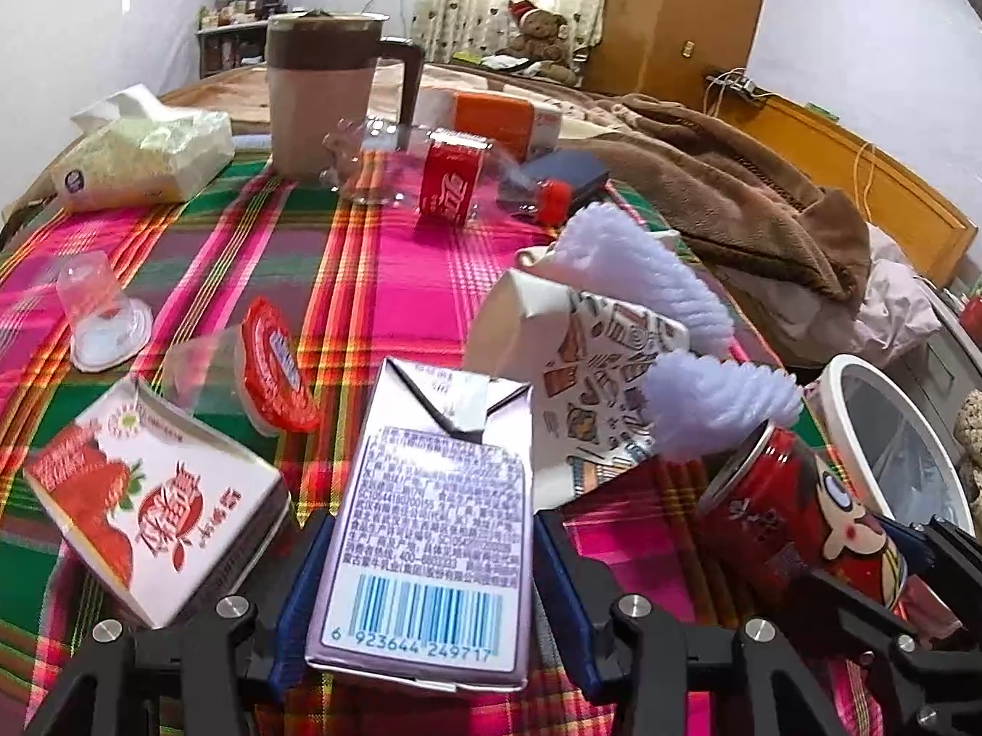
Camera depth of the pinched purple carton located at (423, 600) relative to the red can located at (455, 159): closer.
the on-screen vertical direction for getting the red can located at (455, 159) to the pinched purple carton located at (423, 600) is down
